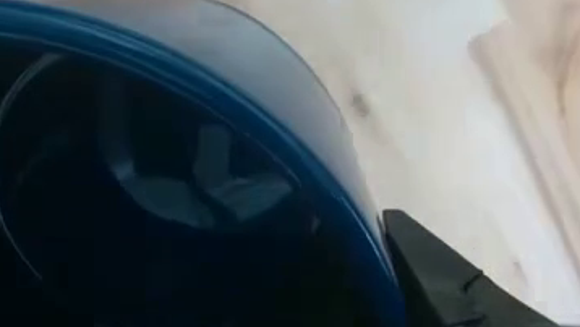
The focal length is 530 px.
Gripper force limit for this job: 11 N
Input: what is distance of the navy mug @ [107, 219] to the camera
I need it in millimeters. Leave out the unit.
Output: 143
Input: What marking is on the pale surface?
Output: Wood grain with a knot
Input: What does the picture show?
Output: A close-up of a dark blue, round, glossy container on a pale wooden surface, with a dark gripper finger at its edge.
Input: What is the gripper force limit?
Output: 11 N
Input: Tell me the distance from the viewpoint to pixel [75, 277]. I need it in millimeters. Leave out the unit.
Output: 139
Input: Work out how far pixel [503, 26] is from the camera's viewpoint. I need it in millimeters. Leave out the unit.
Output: 222
